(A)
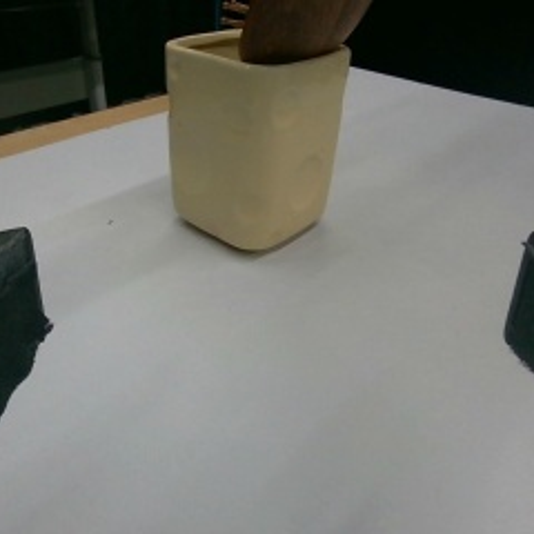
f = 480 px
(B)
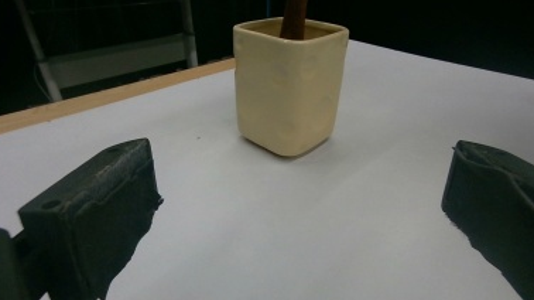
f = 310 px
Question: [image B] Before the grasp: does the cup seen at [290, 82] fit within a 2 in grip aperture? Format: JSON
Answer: {"result": false}

